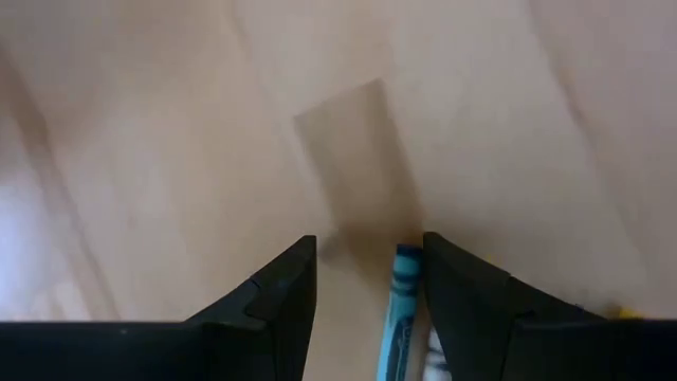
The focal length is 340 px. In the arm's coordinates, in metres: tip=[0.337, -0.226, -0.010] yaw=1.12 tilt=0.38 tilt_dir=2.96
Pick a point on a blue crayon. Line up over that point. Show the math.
Blue crayon: at (400, 307)
Spot straight below the gripper: (372, 253)
Gap right in the picture ≈ 0.008 m
Gap up in the picture ≈ -0.015 m
Picture right, in the arm's axes = (cos(yaw), sin(yaw)) = (cos(1.12), sin(1.12)) = (0.436, 0.900)
Picture up, in the arm's axes = (-sin(yaw), cos(yaw)) = (-0.900, 0.436)
Move = gap right × picture right + gap up × picture up = 0.008 × (0.436, 0.900) + (-0.015) × (-0.900, 0.436) = (0.017, 0.001) m
Target = tip + move = (0.337, -0.226) + (0.017, 0.001) = (0.354, -0.225) m
Length of the move = √(0.017² + 0.001²) = 0.017 m
Already lined up (within 0.02 m)? 0.017 < 0.02, so yes
